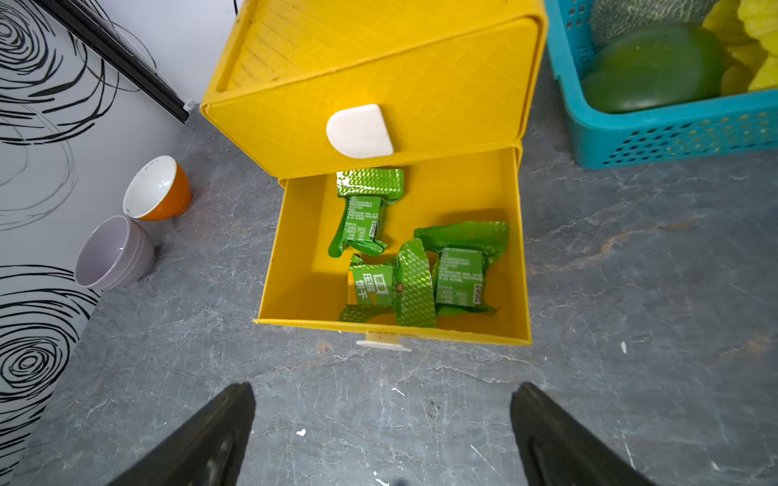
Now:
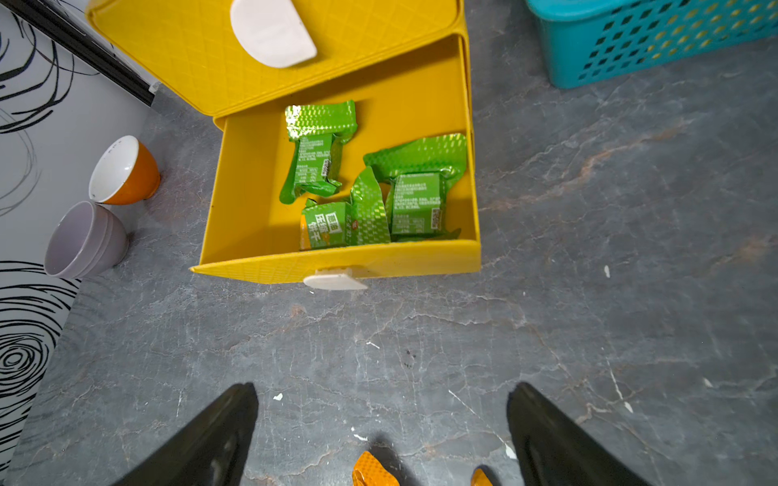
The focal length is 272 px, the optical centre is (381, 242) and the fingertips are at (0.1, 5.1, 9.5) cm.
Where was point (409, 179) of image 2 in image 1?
[453, 253]
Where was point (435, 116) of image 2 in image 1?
[477, 194]
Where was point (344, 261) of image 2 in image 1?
[400, 333]
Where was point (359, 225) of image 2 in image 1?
[404, 289]
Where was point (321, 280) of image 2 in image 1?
[375, 345]
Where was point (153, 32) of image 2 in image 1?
[252, 121]
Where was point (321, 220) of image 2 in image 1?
[369, 280]
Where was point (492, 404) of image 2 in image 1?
[512, 464]
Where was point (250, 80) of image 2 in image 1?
[324, 159]
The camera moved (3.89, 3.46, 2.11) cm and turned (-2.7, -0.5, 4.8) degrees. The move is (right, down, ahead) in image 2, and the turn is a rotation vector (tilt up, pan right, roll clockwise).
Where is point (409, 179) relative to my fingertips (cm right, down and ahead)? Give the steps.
Match in image 1: (453, 253)
Lens distortion: small, but non-square pixels can throw off triangulation
Depth by eye ~ 19.0 cm
Right of the camera ~ 1.9 cm
Down from the camera ~ -4.1 cm
Offset = (right, down, depth) - fingertips = (1.9, -4.1, 19.0) - (0.1, 5.1, 9.5) = (1.8, -9.2, 9.5) cm
Between the fingers? no
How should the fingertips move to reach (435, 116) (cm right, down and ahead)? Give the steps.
Match in image 1: (477, 194)
Lens distortion: small, but non-square pixels can throw off triangulation
Depth by eye ~ 21.3 cm
Right of the camera ~ 4.3 cm
Down from the camera ~ -9.2 cm
Offset = (right, down, depth) - fingertips = (4.3, -9.2, 21.3) - (0.1, 5.1, 9.5) = (4.2, -14.3, 11.8) cm
Between the fingers? no
